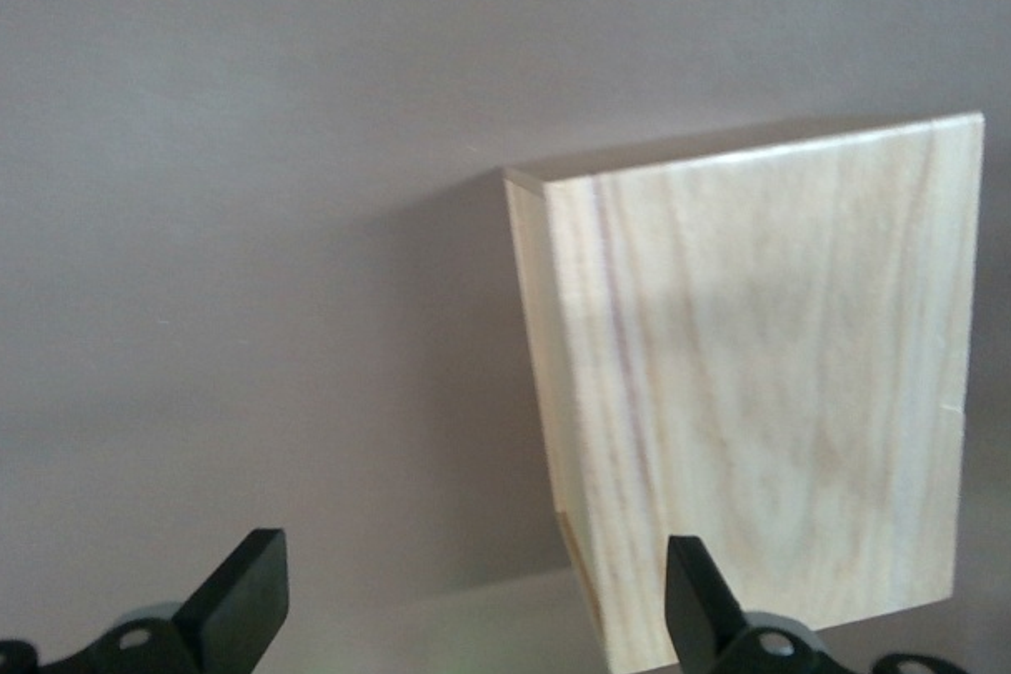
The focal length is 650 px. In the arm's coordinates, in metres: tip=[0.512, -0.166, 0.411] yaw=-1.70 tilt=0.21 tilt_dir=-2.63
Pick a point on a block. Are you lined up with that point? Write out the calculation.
Block: pixel (748, 300)
Going straight down, the gripper lands at: (446, 282)
Error right in the image ≈ 0.174 m
Error up in the image ≈ 0.020 m, ignoring height (the point only appears below the landing spot because of the viewpoint)
Image right, in the arm's axes = (cos(yaw), sin(yaw)) = (cos(-1.70), sin(-1.70)) = (-0.129, -0.992)
Image up, in the arm's axes = (-sin(yaw), cos(yaw)) = (0.992, -0.129)
Move = error right × image right + error up × image up = 0.174 × (-0.129, -0.992) + 0.020 × (0.992, -0.129) = (-0.003, -0.175) m
New position = tip + move = (0.512, -0.166) + (-0.003, -0.175) = (0.509, -0.341) m
Distance to move = √((-0.003)² + (-0.175)²) = 0.175 m
Lined up (within 0.02 m)? 0.175 ≥ 0.02, so no
